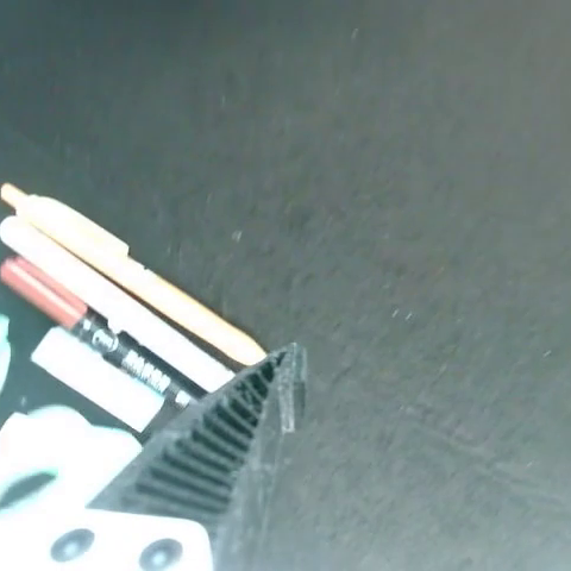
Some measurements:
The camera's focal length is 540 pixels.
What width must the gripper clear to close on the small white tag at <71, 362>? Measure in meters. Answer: I'd estimate 0.019m.
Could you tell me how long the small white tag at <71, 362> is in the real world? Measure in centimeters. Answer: It's 6.4cm long.
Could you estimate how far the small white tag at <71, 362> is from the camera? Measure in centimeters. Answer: About 26.0cm from the camera.
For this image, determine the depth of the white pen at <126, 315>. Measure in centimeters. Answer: 25.9cm from the camera.
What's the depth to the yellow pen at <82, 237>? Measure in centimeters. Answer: That's 26.2cm.
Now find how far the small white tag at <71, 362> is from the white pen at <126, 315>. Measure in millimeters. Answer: My estimate is 35mm.
